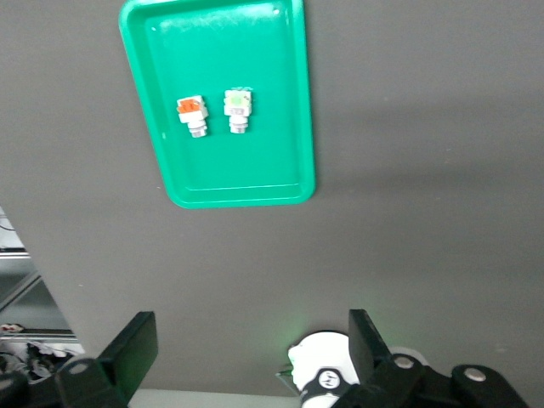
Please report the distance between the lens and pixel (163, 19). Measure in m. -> Roughly 0.488 m.
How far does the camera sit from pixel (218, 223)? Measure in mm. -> Looks like 649 mm.
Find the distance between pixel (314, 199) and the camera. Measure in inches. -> Its depth is about 23.5 in.
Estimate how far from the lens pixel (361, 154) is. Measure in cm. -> Its depth is about 54.5 cm.
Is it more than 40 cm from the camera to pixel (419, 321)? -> yes
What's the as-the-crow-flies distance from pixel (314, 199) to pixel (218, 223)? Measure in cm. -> Estimated: 19.5 cm.
